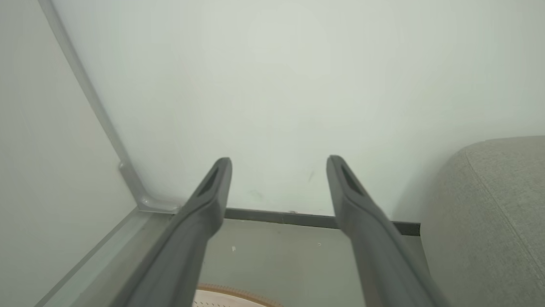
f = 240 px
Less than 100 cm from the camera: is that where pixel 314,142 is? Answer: Yes
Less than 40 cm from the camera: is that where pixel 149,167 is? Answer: No
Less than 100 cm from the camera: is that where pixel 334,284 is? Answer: Yes
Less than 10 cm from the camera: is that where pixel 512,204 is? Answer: No
